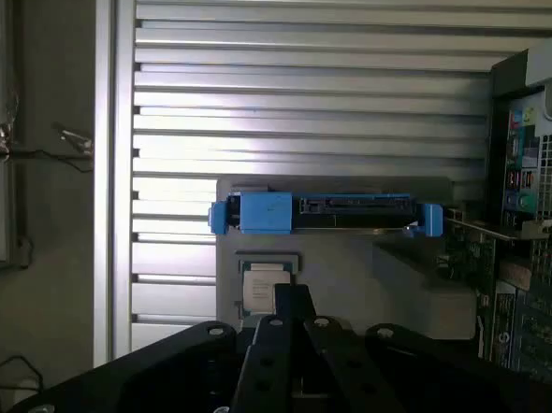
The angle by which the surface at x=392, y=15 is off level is 0 degrees.
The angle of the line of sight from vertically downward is 5 degrees.
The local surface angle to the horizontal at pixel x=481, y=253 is 81 degrees.
